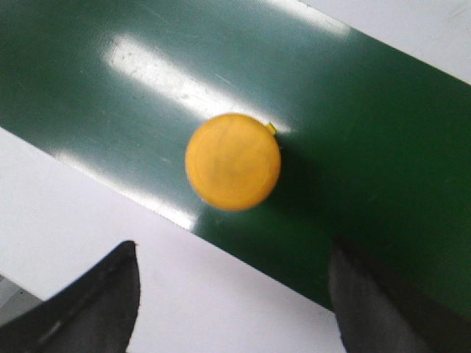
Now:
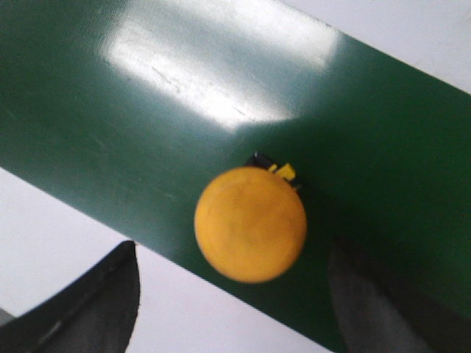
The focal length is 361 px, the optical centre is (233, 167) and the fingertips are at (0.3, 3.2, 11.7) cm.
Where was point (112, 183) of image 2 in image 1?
[113, 148]
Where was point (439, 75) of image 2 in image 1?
[430, 62]
